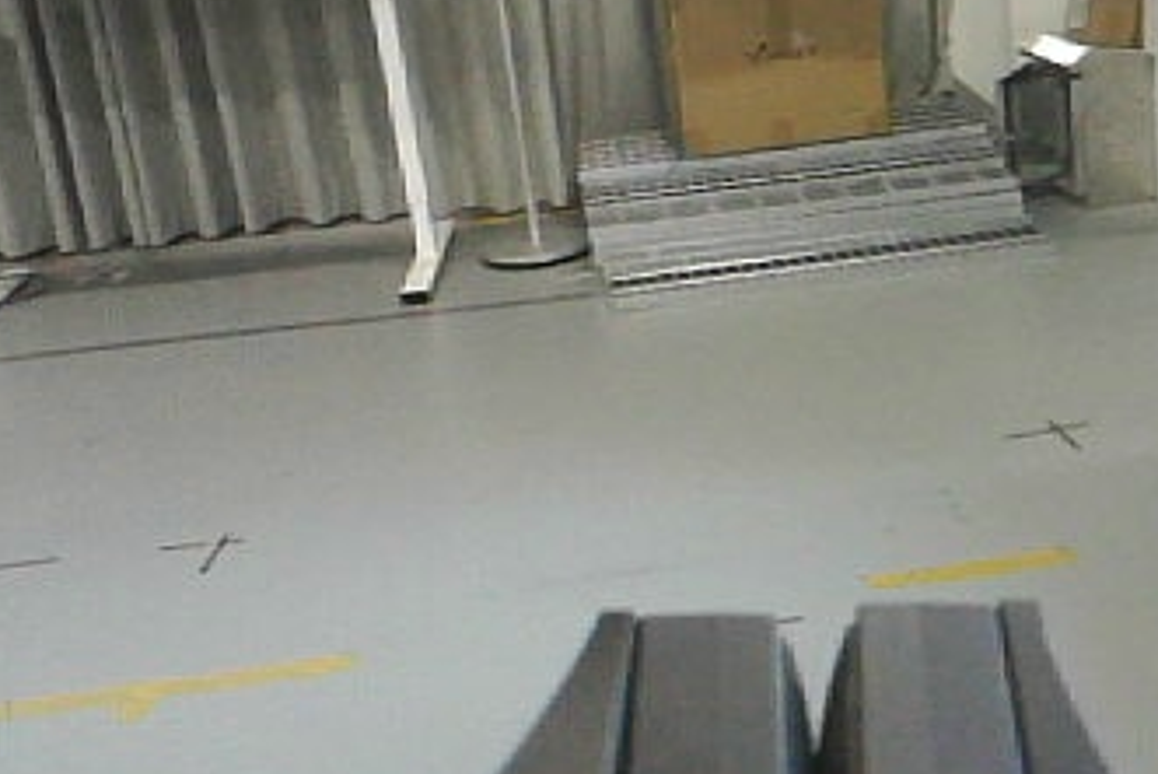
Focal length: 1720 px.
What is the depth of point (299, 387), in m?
3.290
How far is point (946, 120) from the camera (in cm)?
412.2
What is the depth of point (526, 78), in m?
4.372
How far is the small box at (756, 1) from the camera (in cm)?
393.3
